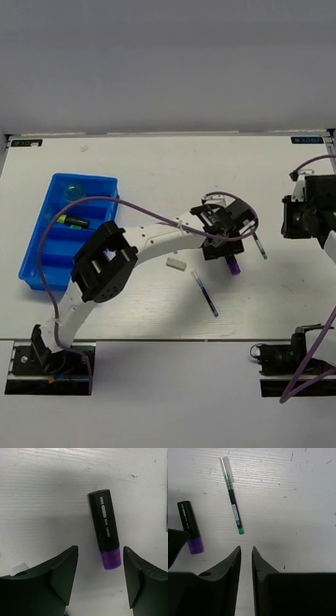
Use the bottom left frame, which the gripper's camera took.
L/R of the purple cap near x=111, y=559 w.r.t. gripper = right
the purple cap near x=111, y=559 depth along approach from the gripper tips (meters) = 0.007
